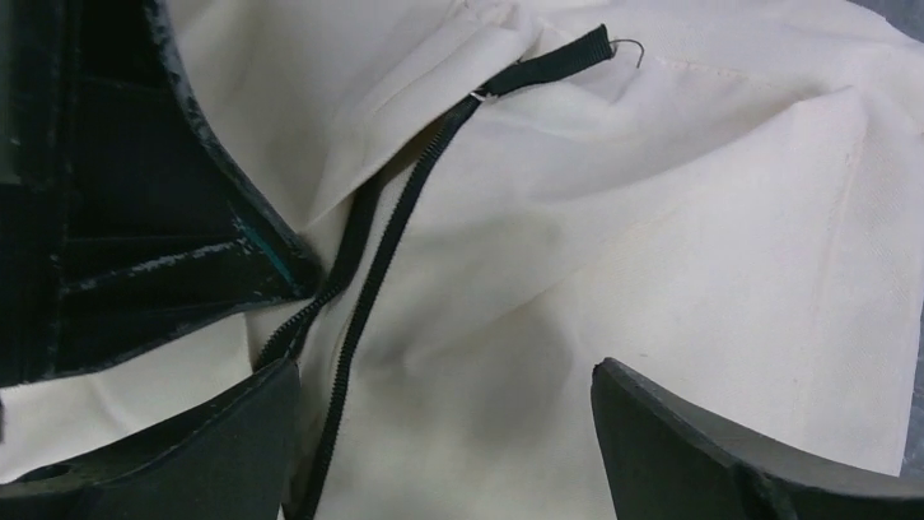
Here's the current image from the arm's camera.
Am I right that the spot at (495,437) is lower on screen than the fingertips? yes
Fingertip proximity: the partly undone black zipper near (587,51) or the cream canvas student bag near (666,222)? the cream canvas student bag
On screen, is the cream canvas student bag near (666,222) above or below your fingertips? above
